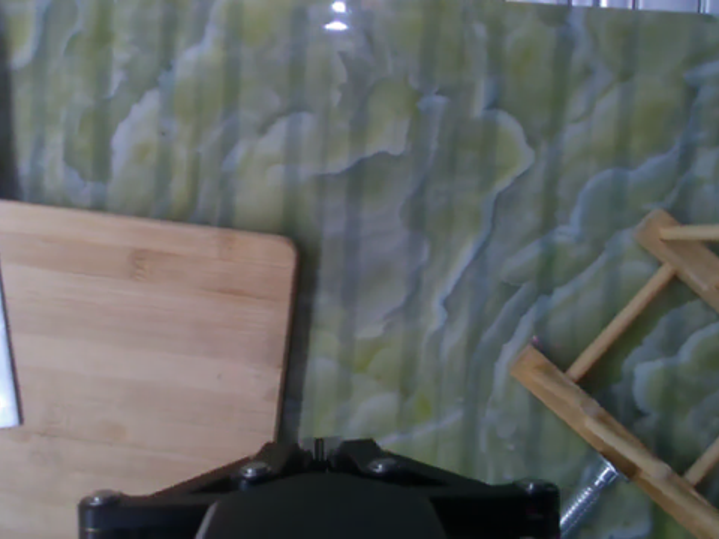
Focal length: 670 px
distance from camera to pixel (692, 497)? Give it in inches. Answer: Estimated at 14.9in.
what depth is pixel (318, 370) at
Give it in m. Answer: It's about 0.423m away.
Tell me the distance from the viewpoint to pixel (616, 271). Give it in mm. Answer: It's roughly 419mm from the lens.
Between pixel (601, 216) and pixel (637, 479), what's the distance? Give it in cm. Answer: Roughly 16.0cm in a straight line.
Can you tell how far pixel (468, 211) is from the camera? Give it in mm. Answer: About 417mm from the camera.
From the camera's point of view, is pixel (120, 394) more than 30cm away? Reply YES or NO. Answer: YES
